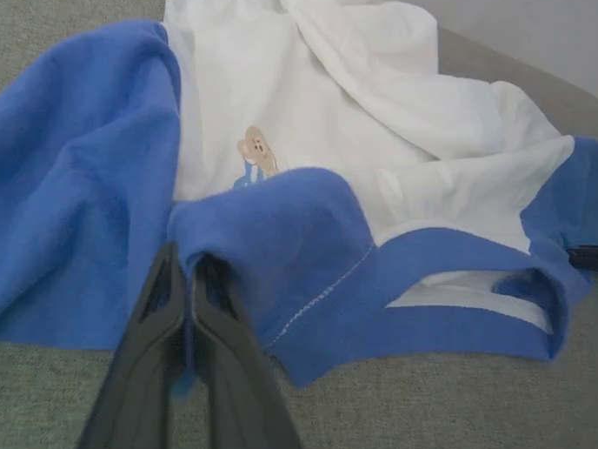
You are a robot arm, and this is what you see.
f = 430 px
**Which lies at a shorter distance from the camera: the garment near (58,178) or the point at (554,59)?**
The garment near (58,178), by the look of it.

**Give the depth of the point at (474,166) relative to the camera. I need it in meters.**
About 0.236 m from the camera.

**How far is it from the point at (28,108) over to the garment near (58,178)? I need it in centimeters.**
2.6 cm

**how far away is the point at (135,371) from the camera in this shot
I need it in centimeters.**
Its depth is about 6.3 cm.

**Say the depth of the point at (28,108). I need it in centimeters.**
Close to 12.5 cm.

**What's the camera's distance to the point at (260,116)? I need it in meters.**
Around 0.201 m.

